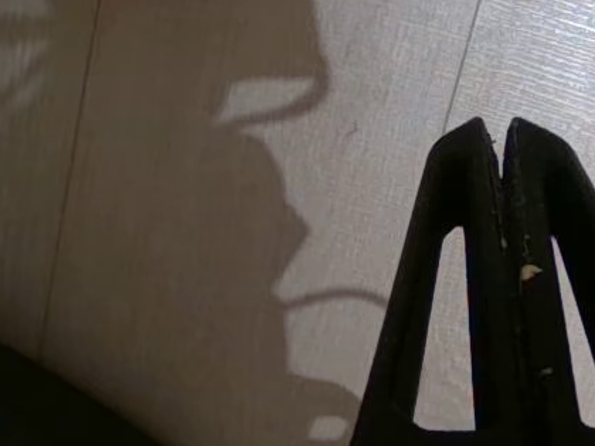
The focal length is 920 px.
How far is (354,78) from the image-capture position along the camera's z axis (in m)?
0.531

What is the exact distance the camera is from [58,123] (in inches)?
22.13

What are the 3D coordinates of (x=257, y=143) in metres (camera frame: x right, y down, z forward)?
(-0.022, -0.048, 0.551)

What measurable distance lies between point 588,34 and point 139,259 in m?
0.304

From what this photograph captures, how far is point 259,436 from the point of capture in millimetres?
615

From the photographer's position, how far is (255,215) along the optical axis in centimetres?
56.6

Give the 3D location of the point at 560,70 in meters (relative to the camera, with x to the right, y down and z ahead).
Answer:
(0.153, -0.089, 0.513)

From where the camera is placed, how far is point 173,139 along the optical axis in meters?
0.556

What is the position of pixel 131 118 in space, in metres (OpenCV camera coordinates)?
(-0.096, -0.062, 0.555)

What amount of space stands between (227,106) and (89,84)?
3.18 inches

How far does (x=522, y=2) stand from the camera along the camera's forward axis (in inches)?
19.84

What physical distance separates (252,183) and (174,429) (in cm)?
18.0

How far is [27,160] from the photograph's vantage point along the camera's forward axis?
572 mm

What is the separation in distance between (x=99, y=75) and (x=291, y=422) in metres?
0.251

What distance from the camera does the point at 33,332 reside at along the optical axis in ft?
2.004

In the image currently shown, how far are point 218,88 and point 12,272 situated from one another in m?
0.179

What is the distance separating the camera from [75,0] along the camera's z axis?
1.759ft
